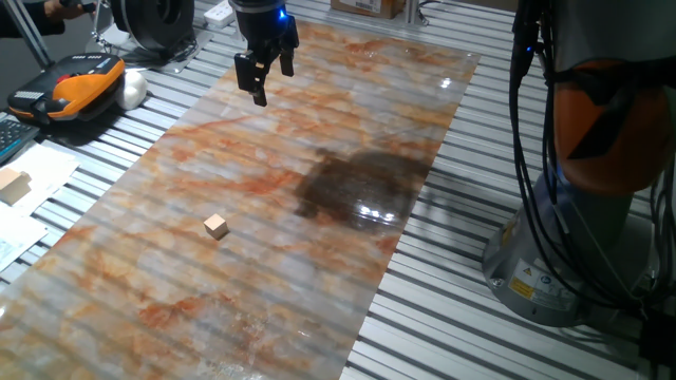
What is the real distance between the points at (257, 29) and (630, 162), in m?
0.51
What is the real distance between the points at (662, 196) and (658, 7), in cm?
19.6
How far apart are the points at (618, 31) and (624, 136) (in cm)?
10.0
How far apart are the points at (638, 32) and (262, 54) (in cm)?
49.9
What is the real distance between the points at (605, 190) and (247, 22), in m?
0.52
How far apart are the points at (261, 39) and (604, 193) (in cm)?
50.3
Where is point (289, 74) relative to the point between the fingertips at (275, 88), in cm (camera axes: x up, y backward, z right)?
2.9, -2.2, 2.3
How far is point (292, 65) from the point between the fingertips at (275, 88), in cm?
4.9
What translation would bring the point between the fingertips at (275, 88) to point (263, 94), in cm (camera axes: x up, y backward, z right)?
-2.0, 4.9, -1.2
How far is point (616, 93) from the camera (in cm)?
46.6
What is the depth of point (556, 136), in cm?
52.7
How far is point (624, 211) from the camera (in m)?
0.53
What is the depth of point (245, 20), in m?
0.71
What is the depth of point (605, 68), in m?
0.47
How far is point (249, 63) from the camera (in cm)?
72.2
